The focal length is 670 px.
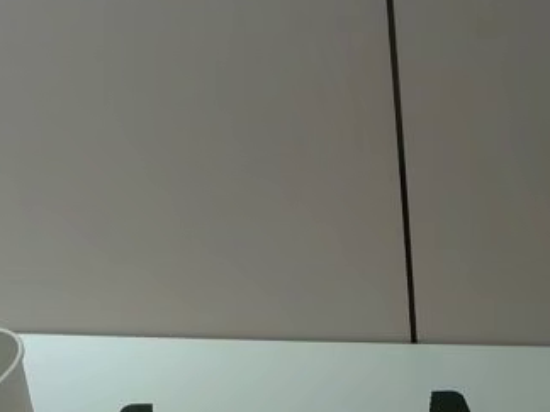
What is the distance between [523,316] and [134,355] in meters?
0.304

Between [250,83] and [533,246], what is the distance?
0.729 feet

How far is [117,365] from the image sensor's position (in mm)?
537

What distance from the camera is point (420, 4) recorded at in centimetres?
40.9

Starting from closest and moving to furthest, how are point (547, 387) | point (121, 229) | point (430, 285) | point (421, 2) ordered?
point (421, 2) < point (547, 387) < point (430, 285) < point (121, 229)

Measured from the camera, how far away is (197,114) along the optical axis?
18.75 inches

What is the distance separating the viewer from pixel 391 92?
43.5 centimetres

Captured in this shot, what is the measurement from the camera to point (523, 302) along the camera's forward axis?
0.471 m

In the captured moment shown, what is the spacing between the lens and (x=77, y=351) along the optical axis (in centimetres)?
56.5

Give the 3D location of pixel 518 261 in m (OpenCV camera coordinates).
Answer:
(0.168, 0.039, 0.459)

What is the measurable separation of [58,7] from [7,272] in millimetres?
242

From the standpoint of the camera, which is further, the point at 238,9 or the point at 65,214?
the point at 65,214

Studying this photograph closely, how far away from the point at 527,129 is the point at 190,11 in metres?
0.231

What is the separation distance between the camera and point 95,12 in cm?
46.5

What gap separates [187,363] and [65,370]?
10.3 centimetres

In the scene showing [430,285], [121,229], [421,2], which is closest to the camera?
[421,2]

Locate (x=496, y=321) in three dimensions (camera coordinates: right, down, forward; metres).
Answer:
(0.161, 0.084, 0.482)

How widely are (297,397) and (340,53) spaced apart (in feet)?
0.783

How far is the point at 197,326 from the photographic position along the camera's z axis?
55.4cm

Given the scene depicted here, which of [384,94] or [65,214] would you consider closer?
[384,94]

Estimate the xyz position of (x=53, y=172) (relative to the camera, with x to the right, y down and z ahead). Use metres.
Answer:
(-0.175, -0.027, 0.528)

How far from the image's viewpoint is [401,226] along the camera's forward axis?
47.1 cm

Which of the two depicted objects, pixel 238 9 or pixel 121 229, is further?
pixel 121 229
